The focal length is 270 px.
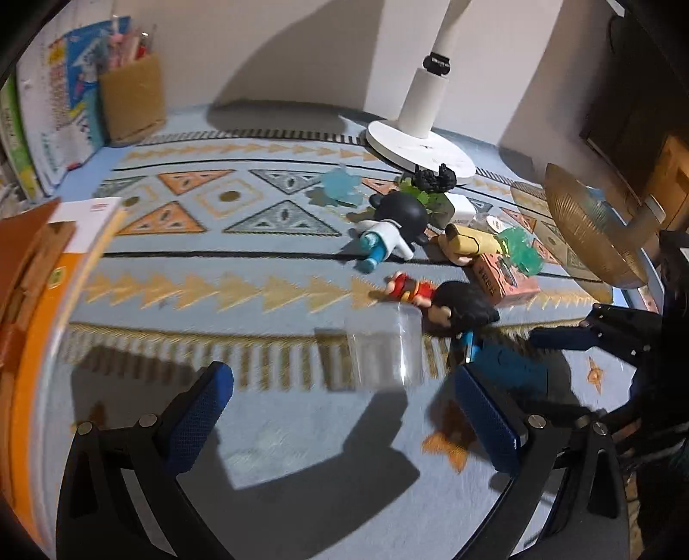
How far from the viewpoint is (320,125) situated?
1.027 ft

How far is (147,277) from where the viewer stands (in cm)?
14.0

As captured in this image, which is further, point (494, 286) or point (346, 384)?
point (494, 286)

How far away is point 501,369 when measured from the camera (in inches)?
5.47

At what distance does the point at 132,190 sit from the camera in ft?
0.601

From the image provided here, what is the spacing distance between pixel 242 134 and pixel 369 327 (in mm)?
277

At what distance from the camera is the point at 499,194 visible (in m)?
0.311

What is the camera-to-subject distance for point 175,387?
0.359 ft

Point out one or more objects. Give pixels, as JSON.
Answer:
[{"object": "clear plastic box", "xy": [381, 350]}, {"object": "gold wire bowl", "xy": [591, 233]}]

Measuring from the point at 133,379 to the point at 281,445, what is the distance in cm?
8.7

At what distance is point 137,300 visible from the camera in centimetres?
12.9

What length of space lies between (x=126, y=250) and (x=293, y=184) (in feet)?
0.499

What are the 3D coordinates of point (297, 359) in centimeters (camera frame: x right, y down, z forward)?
(-2.3, 3.7, 13.4)

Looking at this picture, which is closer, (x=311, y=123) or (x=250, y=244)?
(x=250, y=244)

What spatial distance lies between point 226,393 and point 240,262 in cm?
9.0

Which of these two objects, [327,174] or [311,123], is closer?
[327,174]

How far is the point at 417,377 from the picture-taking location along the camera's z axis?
0.140 m

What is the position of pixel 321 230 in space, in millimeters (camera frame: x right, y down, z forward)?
(-15, -42, 192)
